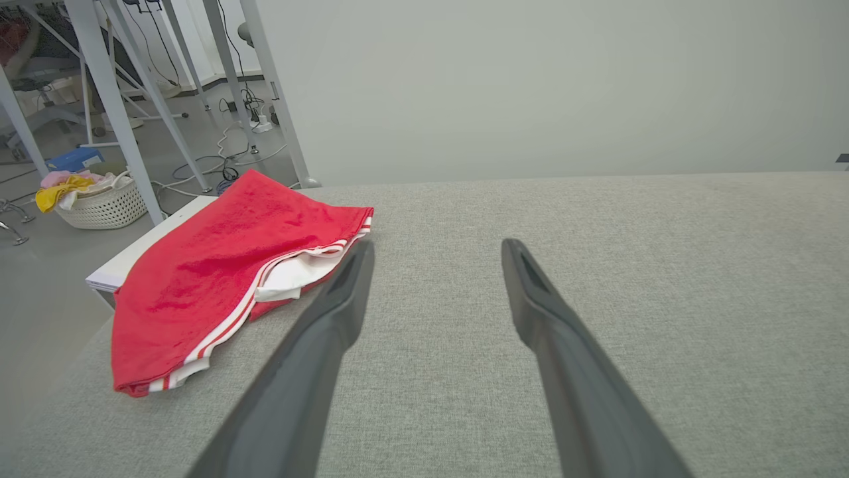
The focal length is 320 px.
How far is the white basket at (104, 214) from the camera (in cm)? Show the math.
Real size ≈ 12.4 cm
Edges: (93, 194), (111, 228)
Apparent size = sqrt((111 - 93)^2 + (228 - 194)^2) = 38 px
Distance = focal length * real size / apparent size = 320 * 12.4 / 38 = 104.4 cm
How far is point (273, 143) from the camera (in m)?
1.615
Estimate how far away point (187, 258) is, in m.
0.274
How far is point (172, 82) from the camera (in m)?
2.272
